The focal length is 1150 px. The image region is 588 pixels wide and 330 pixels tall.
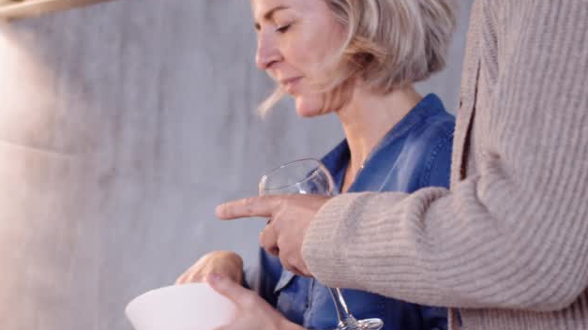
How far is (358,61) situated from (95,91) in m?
0.85

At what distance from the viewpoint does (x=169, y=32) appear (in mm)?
2514

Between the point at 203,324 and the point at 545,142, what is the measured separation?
2.07 ft

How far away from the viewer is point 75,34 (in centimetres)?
225

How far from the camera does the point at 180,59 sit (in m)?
2.54

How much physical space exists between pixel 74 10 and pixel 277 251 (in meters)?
1.12

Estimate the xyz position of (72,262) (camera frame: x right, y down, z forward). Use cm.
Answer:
(-43, 19, 220)

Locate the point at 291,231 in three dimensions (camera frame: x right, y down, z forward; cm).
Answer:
(0, 6, 113)

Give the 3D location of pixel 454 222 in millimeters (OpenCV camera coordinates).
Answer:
(125, 45, 917)

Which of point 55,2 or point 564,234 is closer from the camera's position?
point 564,234

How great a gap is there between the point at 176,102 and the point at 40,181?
1.48 ft

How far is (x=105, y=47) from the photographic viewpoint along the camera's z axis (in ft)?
7.60

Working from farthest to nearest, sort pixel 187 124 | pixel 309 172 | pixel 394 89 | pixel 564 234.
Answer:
pixel 187 124 > pixel 394 89 > pixel 309 172 > pixel 564 234

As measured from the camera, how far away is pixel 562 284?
882 mm

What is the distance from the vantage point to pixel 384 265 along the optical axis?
957mm

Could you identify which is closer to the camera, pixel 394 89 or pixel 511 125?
pixel 511 125

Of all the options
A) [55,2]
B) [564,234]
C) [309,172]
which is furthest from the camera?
[55,2]

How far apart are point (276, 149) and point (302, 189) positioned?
5.05 feet

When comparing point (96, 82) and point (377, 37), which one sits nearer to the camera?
point (377, 37)

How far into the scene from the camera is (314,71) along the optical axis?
1.61 metres

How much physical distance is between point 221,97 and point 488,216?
5.92 ft

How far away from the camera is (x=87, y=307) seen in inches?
87.5

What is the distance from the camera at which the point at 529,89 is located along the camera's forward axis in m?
0.89
